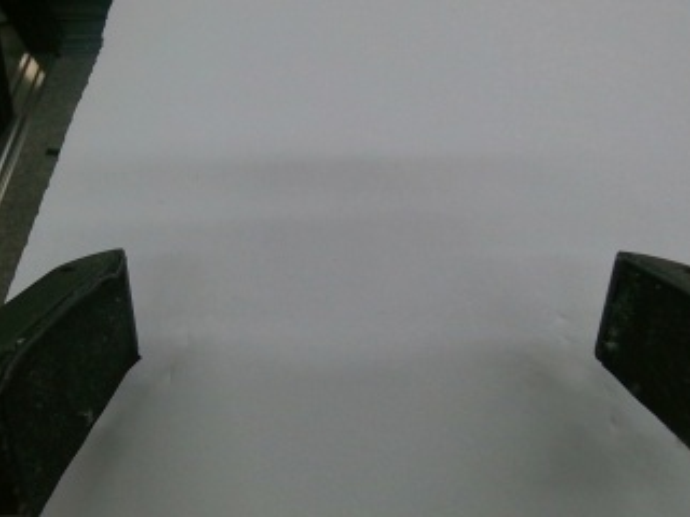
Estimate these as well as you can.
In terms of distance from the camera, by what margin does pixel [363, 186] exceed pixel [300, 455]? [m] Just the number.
0.038
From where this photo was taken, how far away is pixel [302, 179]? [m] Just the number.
0.144
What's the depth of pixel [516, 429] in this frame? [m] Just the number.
0.109
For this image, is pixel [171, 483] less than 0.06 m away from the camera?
no
